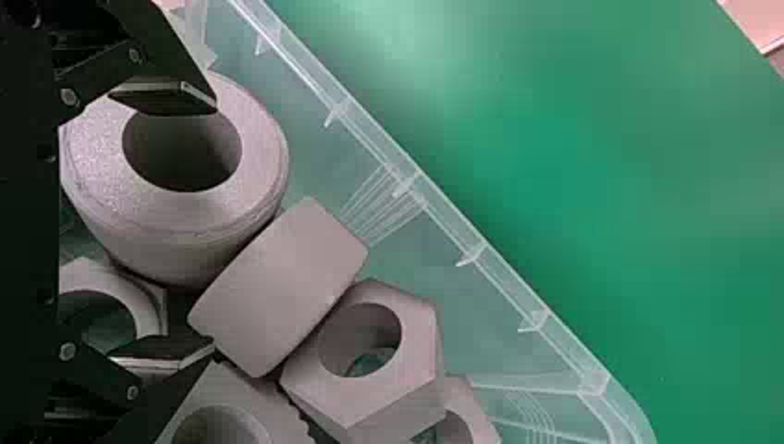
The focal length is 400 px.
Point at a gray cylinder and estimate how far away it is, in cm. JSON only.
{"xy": [283, 285], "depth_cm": 18.9}
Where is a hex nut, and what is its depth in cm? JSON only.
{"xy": [416, 352], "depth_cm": 21.4}
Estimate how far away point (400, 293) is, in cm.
24.4
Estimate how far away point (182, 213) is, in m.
0.17
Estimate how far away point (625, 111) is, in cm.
53.4
